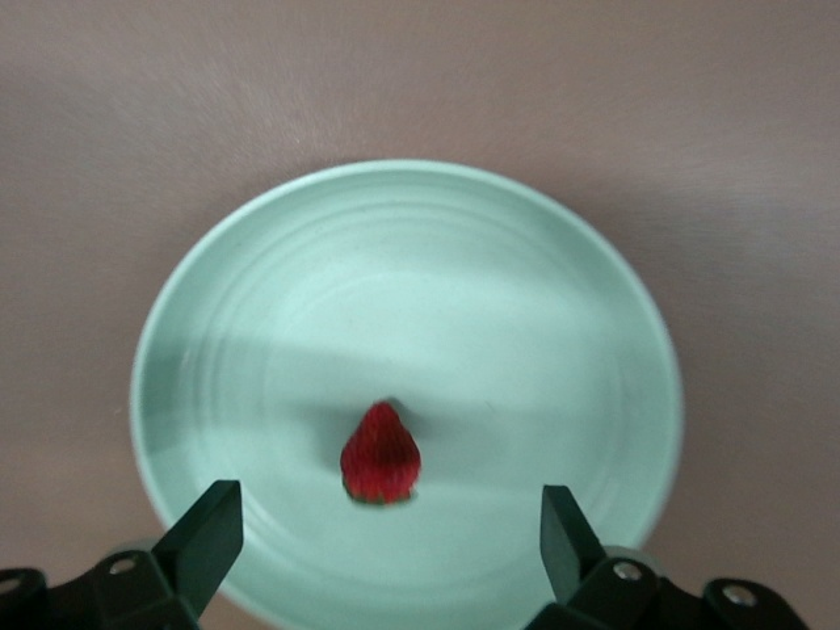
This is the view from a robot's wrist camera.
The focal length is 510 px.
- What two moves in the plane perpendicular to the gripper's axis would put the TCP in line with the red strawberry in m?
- 0.01 m left, 0.01 m up.
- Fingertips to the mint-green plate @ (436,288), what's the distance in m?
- 0.08 m.
